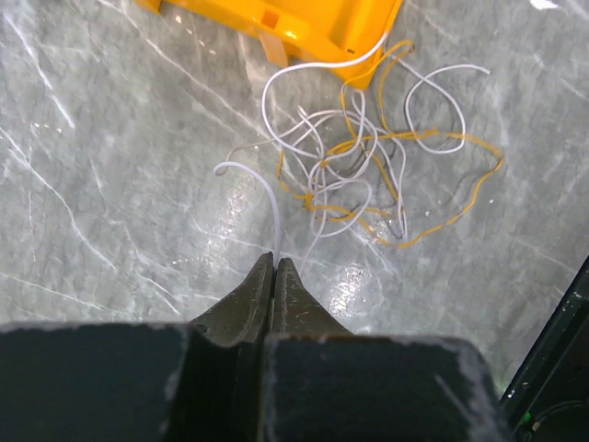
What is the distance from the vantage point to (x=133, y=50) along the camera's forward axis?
0.236 meters

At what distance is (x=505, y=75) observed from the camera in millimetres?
232

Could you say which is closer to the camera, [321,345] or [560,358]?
[321,345]

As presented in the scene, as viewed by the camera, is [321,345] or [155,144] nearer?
[321,345]

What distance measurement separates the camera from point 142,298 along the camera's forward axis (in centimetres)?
26.7

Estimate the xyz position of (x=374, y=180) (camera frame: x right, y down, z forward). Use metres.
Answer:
(0.055, -0.030, 0.246)

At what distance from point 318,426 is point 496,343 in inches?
11.34

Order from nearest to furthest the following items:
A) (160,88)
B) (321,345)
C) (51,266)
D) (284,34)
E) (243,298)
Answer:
(321,345) < (243,298) < (284,34) < (160,88) < (51,266)

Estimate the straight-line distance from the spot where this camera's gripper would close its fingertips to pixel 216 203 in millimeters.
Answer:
118

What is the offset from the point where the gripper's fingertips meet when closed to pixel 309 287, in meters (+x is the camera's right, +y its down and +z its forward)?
(0.018, 0.029, 0.112)

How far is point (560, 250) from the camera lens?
25.1 cm

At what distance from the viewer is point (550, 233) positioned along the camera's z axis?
249 mm

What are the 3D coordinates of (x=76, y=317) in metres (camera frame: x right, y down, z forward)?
(-0.164, 0.071, 0.271)

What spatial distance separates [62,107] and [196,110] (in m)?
0.093

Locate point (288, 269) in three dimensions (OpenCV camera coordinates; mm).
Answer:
(-2, 16, 126)

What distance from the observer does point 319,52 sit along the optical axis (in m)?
0.171

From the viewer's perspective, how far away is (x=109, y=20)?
0.766 feet

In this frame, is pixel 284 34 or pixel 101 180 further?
pixel 101 180

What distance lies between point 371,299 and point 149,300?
0.164 meters

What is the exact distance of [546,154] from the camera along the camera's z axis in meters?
0.240

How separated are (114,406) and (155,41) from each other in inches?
10.10

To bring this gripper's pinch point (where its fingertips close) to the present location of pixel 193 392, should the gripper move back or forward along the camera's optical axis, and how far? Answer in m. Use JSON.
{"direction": "back", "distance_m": 0.110}

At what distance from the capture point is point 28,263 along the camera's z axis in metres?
0.265

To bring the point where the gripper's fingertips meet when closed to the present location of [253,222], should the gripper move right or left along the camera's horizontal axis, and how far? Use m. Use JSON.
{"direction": "left", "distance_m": 0.022}

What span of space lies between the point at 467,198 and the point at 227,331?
22.0cm

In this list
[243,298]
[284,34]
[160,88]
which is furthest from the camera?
[160,88]

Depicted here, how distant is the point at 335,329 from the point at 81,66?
0.256m
